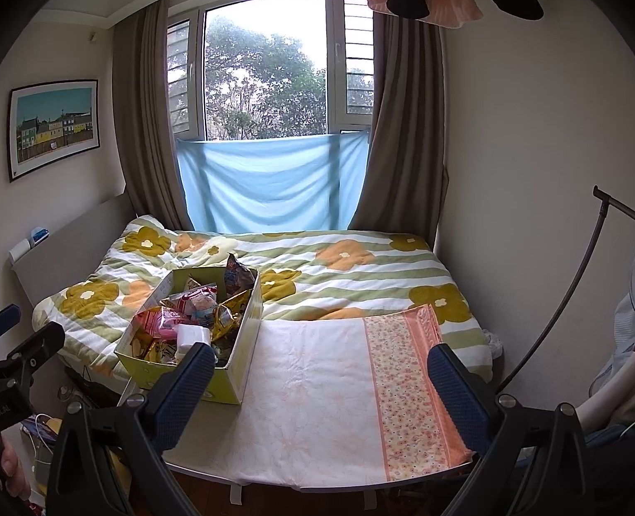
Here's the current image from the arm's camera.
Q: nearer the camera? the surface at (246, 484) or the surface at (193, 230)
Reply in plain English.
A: For the surface at (246, 484) versus the surface at (193, 230), closer to the camera is the surface at (246, 484).
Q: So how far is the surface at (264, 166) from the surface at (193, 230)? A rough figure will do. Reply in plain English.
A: The distance separating the surface at (264, 166) and the surface at (193, 230) is roughly 69 centimetres.
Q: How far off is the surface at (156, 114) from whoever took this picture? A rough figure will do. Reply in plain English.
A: The depth of the surface at (156, 114) is 119 centimetres.
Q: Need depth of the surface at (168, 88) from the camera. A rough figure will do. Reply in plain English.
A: The camera sees the surface at (168, 88) at a depth of 117 centimetres.
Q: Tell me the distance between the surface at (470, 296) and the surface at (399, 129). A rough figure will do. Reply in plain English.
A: A straight line from the surface at (470, 296) to the surface at (399, 129) would be 100 centimetres long.
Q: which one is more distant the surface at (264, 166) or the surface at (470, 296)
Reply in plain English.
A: Between the surface at (264, 166) and the surface at (470, 296), the object deeper in the scene is the surface at (264, 166).
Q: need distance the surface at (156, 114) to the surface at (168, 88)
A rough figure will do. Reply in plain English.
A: As the crow flies, the surface at (156, 114) to the surface at (168, 88) is 21 centimetres.
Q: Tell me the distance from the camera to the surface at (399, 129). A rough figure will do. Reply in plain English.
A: The range from the camera to the surface at (399, 129) is 128 centimetres.
